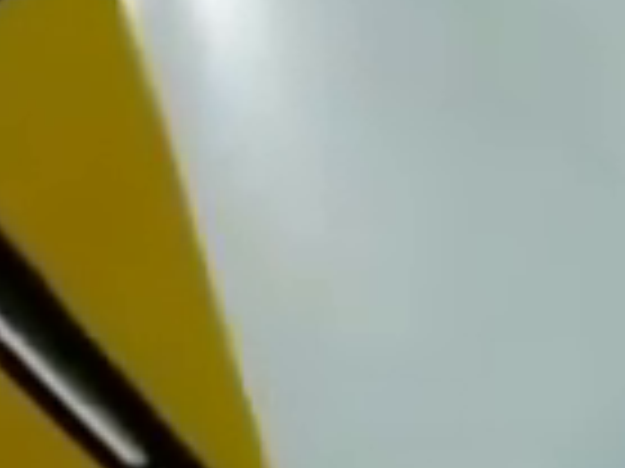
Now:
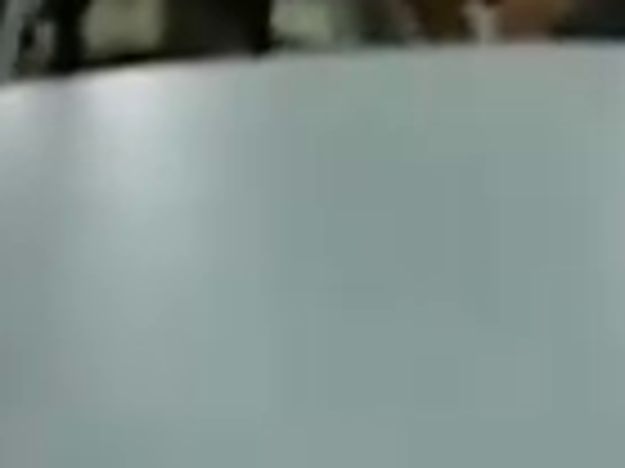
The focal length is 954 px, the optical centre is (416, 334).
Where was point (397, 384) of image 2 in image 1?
[584, 106]
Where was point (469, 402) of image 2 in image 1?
out of view
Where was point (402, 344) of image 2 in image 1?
[577, 75]
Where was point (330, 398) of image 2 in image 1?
[517, 129]
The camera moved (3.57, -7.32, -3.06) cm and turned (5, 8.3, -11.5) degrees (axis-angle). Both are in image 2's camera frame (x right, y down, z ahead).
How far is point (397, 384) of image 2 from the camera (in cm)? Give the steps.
Match in image 1: (584, 106)
Lens distortion: too large to triangulate
Estimated depth: about 42.6 cm
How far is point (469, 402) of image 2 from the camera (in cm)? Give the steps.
Match in image 1: out of view, so can't triangulate
Estimated depth: about 42.3 cm
